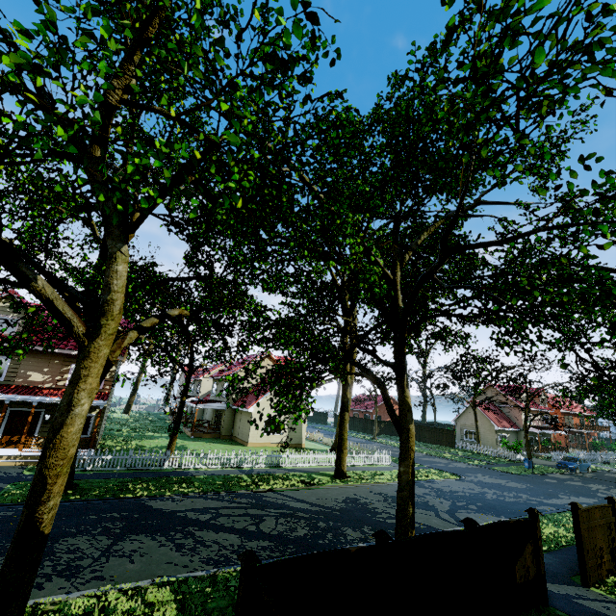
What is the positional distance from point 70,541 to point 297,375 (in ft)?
28.2

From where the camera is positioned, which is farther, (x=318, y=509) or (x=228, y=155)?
(x=318, y=509)

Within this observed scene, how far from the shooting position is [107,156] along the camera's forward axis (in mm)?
13500

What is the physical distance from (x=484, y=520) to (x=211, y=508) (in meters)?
13.0

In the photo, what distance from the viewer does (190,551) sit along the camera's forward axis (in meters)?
9.54

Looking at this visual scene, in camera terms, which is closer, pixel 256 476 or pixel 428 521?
pixel 428 521

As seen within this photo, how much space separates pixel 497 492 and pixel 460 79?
2498 cm

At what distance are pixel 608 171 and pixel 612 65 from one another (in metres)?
1.39

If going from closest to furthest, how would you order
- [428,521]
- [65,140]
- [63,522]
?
[65,140] → [63,522] → [428,521]

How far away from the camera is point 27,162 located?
4.35 meters

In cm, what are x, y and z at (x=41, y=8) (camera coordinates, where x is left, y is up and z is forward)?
(249, 281, 289)

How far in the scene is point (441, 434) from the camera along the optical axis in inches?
1729

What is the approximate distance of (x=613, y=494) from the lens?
76.8 feet

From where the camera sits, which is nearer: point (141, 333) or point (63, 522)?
point (141, 333)

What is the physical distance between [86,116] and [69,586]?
1029cm

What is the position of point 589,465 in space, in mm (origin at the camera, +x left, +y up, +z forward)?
(-30250, -16909, 33094)

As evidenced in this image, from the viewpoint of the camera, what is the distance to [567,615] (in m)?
7.82

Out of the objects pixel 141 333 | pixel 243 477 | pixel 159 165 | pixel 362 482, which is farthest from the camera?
pixel 362 482

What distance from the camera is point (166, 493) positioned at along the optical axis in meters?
14.6

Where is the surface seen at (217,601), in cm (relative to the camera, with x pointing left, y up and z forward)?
(216, -696, 732)

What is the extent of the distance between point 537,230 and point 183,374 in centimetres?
8092

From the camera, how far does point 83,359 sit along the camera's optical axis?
6340 mm

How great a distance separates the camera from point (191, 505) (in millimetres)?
13336
